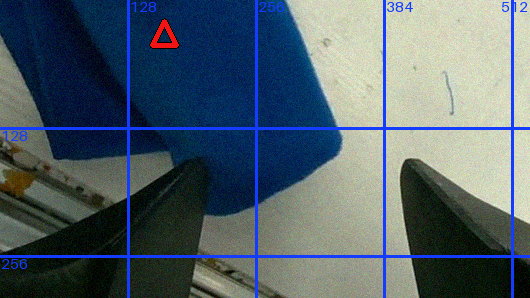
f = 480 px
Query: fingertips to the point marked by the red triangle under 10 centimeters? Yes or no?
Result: yes
